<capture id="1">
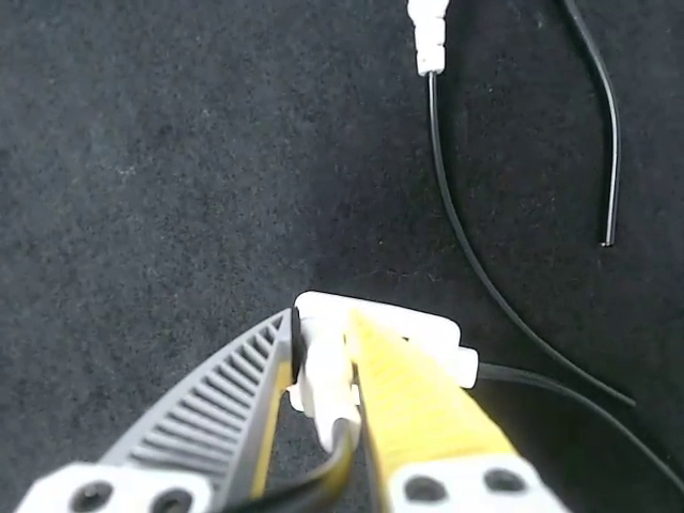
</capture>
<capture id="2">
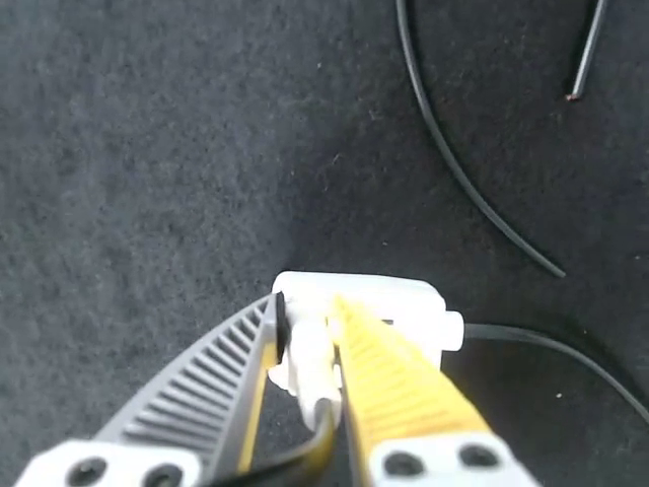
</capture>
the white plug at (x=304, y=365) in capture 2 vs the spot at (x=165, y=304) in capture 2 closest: white plug at (x=304, y=365) in capture 2
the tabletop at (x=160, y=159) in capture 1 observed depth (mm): 153
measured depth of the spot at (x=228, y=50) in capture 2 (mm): 110
